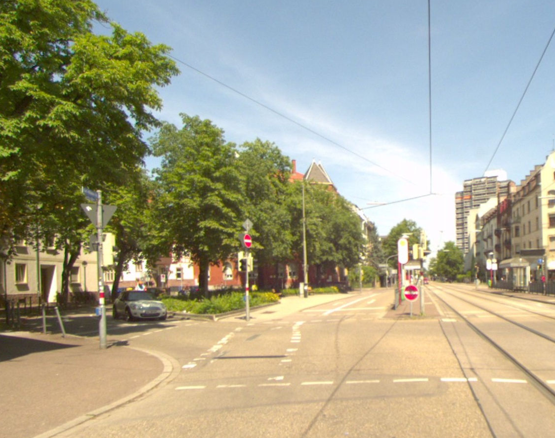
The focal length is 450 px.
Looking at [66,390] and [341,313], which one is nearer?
[66,390]

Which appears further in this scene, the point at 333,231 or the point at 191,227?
the point at 333,231

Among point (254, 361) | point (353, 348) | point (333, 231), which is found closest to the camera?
point (254, 361)

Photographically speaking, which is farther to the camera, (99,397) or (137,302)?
(137,302)

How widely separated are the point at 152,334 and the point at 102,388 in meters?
8.90

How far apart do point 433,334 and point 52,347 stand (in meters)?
11.0

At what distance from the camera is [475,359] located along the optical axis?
8.16 metres

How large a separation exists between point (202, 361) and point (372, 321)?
778cm

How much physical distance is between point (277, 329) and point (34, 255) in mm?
32142

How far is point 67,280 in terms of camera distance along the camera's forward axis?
39591 mm

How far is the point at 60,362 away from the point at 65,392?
11.7 ft

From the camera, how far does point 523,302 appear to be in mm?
24896

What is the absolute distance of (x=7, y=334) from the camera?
17.6m

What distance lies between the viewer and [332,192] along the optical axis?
218ft

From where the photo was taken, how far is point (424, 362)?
26.8 feet

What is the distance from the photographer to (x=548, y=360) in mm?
7717

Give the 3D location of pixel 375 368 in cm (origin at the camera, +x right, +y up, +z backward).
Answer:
(187, -280, -795)

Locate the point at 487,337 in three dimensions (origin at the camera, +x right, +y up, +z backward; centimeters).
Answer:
(579, -322, -1123)

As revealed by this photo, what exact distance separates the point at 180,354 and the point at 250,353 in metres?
2.02

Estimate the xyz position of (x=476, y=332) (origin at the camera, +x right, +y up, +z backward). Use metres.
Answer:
(6.00, -3.37, -12.34)

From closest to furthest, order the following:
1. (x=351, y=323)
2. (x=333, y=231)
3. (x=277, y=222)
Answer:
(x=351, y=323), (x=277, y=222), (x=333, y=231)

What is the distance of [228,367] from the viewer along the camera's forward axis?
9505mm

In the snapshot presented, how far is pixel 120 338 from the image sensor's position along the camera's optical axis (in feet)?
52.4
